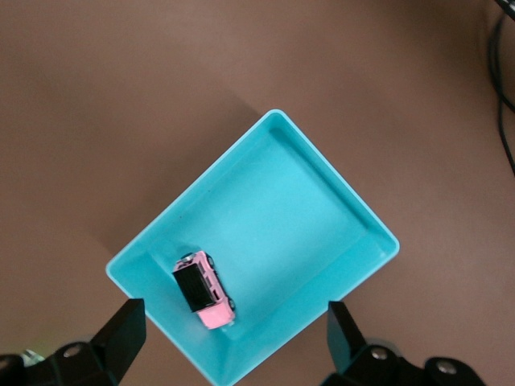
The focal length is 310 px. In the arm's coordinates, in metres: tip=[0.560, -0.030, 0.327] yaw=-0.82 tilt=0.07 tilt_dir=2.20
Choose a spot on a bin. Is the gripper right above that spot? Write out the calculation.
Bin: at (298, 209)
Going straight down, the gripper lands at: (264, 210)
Gap right in the image ≈ 0.050 m
Gap up in the image ≈ 0.002 m
Image right, in the arm's axes = (cos(yaw), sin(yaw)) = (cos(-0.82), sin(-0.82)) = (0.682, -0.731)
Image up, in the arm's axes = (-sin(yaw), cos(yaw)) = (0.731, 0.682)
Move = gap right × image right + gap up × image up = 0.050 × (0.682, -0.731) + 0.002 × (0.731, 0.682) = (0.036, -0.035) m
New position = tip + move = (0.560, -0.030) + (0.036, -0.035) = (0.596, -0.065) m
Distance to move = √(0.036² + (-0.035)²) = 0.050 m
Lined up (within 0.02 m)? 0.050 ≥ 0.02, so no
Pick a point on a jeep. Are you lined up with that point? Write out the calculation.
Jeep: at (205, 291)
Going straight down, the gripper lands at: (264, 210)
Gap right in the image ≈ -0.085 m
Gap up in the image ≈ -0.108 m
Image right, in the arm's axes = (cos(yaw), sin(yaw)) = (cos(-0.82), sin(-0.82)) = (0.682, -0.731)
Image up, in the arm's axes = (-sin(yaw), cos(yaw)) = (0.731, 0.682)
Move = gap right × image right + gap up × image up = -0.085 × (0.682, -0.731) + (-0.108) × (0.731, 0.682) = (-0.137, -0.012) m
New position = tip + move = (0.560, -0.030) + (-0.137, -0.012) = (0.423, -0.042) m
Distance to move = √((-0.137)² + (-0.012)²) = 0.138 m
Lined up (within 0.02 m)? 0.138 ≥ 0.02, so no
